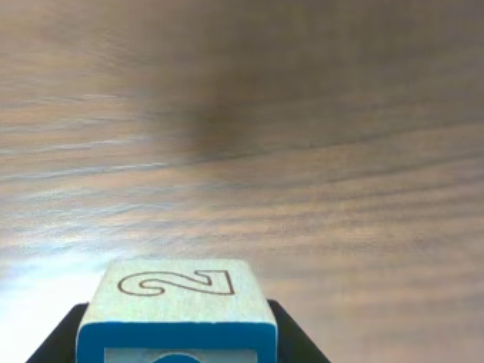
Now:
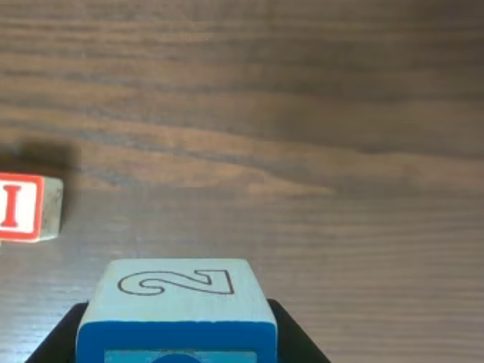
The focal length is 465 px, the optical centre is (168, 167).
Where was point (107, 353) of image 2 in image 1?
moved
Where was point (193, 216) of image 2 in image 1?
out of view
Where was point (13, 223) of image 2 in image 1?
out of view
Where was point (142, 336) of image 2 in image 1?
moved
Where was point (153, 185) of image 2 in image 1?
out of view
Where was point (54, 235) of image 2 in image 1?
out of view
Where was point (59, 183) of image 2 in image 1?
out of view
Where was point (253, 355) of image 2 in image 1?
on the gripper
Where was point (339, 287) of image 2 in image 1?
out of view
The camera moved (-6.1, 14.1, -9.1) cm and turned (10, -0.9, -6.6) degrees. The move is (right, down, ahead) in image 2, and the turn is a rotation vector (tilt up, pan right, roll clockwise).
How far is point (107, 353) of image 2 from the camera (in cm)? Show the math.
Match in image 1: it moved, so can't triangulate
Depth ≈ 6.9 cm
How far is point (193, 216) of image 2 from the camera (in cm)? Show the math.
Match in image 1: out of view, so can't triangulate
Depth ≈ 23.2 cm
